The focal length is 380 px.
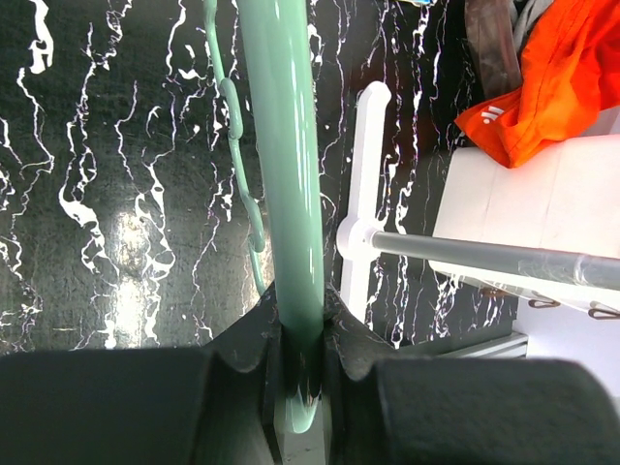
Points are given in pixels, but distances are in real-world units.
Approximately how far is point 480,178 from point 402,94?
165 mm

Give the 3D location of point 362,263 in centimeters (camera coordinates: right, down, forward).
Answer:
(6.3, 3.3, 46.3)

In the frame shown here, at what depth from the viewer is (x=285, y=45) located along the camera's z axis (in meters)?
0.070

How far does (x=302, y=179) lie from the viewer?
0.081m

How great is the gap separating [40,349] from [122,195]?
0.136 m

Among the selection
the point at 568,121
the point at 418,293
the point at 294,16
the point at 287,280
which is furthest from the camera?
the point at 418,293

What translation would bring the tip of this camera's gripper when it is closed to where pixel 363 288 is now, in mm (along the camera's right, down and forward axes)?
(67, 46, 323)

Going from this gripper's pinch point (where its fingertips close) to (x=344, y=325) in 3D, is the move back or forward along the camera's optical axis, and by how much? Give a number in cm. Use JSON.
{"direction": "back", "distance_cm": 5.3}

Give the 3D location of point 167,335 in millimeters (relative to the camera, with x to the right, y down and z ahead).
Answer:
(-134, 93, 349)

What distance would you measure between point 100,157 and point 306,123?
0.933ft

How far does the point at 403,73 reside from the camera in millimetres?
504

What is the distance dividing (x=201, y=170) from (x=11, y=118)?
0.142m

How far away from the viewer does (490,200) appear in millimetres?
517

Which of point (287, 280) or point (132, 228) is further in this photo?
point (132, 228)

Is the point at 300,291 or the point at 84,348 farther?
the point at 84,348

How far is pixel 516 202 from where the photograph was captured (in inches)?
19.19

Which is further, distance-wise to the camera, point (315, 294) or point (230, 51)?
point (230, 51)

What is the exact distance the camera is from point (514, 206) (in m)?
0.489

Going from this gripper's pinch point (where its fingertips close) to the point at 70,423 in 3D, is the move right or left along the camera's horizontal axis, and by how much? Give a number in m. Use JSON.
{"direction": "left", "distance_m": 0.017}

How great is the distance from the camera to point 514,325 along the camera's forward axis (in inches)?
33.32

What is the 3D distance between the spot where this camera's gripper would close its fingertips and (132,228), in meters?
0.231

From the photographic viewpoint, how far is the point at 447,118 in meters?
0.571

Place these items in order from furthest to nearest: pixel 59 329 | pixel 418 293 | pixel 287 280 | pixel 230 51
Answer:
pixel 418 293
pixel 230 51
pixel 59 329
pixel 287 280

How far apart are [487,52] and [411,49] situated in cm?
10.6

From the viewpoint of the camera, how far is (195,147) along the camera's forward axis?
348 millimetres

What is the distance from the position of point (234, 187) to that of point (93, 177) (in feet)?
0.407

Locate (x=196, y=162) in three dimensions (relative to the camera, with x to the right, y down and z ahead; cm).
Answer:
(-10.7, -6.8, 35.0)
